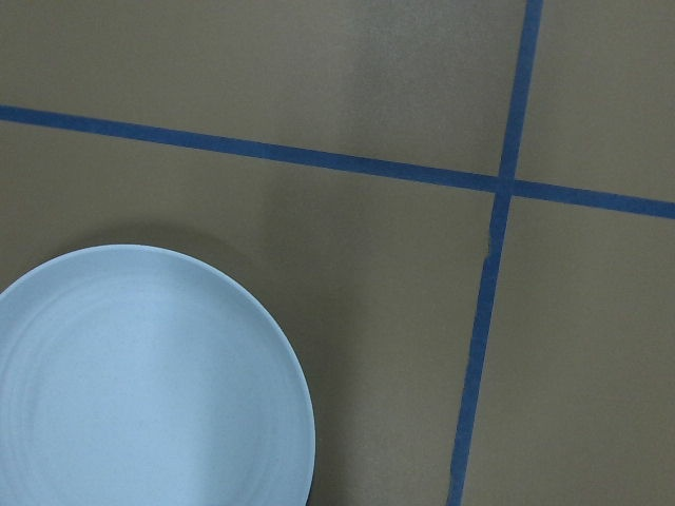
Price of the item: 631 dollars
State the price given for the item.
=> 631 dollars
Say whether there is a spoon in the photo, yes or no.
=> No, there isn't one.
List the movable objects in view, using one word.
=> Plate
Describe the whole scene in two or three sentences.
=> A plain, pale blue round plate sits at the lower left, partly cut off by the edge of the photo. It rests on a brownish-grey surface crossed by two dark blue lines that meet at the upper right. The rest of the surface is empty.
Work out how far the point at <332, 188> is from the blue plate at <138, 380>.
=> 17.2 cm.
